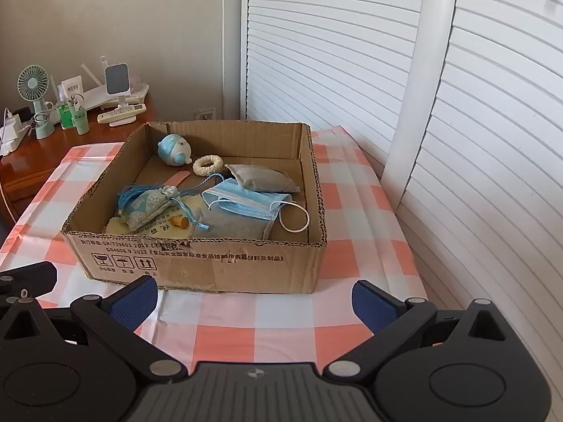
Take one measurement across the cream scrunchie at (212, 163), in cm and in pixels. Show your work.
Physical size ~ 4.6 cm
Edge pixels: (192, 169), (223, 161)
Size in pixels = sqrt((223 - 192)**2 + (169 - 161)**2) = 32 px
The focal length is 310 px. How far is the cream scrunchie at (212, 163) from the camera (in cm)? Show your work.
Distance from the camera = focal length * physical size / size in pixels = 310 * 4.6 / 32 = 44.6 cm
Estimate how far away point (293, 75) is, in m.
0.706
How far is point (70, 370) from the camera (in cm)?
4.7
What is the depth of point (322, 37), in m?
0.550
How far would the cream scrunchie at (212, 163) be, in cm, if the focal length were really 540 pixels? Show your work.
Distance from the camera = focal length * physical size / size in pixels = 540 * 4.6 / 32 = 77.6 cm
